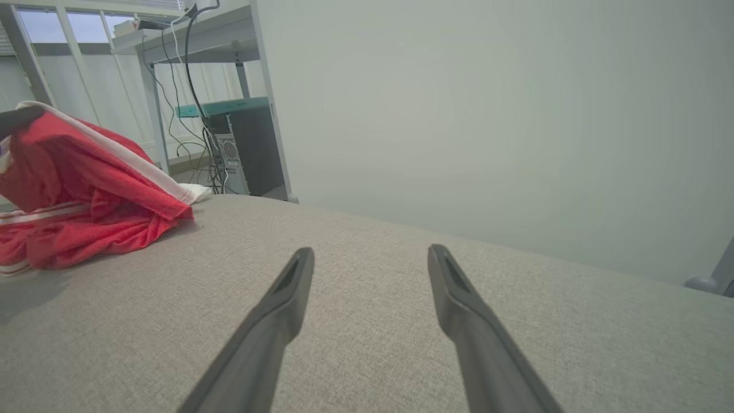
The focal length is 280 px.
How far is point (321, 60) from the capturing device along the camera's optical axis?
62.1cm

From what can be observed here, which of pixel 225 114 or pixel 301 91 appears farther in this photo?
pixel 225 114

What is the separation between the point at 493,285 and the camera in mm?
239

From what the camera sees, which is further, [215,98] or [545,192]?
[215,98]

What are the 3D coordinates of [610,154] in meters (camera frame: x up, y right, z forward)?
(0.116, 0.373, 0.424)

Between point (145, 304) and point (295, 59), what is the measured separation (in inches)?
24.73

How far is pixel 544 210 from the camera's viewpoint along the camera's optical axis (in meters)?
0.507

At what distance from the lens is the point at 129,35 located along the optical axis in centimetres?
104.6

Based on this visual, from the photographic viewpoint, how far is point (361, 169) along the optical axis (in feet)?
2.251

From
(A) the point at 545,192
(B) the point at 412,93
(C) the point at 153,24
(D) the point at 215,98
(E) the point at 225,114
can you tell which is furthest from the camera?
(D) the point at 215,98

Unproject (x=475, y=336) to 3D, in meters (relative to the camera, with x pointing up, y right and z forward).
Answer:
(-0.026, 0.026, 0.069)

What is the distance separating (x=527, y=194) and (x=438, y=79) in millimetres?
264

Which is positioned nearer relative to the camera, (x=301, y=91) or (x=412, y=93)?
(x=412, y=93)

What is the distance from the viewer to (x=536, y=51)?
0.422 meters

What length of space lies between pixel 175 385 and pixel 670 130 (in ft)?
2.044

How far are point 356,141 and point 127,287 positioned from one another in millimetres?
517

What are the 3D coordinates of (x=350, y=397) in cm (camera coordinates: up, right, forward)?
(-9.2, -0.9, 15.5)

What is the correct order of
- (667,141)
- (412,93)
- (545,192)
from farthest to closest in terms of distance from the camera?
1. (412,93)
2. (545,192)
3. (667,141)

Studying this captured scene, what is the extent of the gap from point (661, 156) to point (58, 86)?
268.0 centimetres

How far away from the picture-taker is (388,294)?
0.755 feet

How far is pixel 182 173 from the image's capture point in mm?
2172

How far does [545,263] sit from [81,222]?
49.6cm

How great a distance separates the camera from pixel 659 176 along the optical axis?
402 mm
